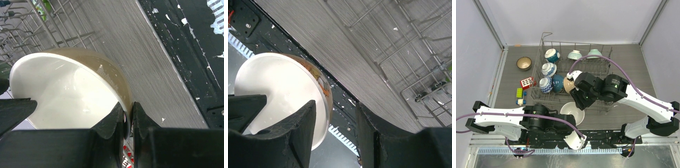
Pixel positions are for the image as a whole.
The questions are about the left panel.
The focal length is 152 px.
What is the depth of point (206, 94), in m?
0.345
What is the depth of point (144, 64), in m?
0.376
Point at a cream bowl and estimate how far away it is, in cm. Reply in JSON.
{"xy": [69, 91], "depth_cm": 17.7}
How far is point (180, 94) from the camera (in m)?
0.374
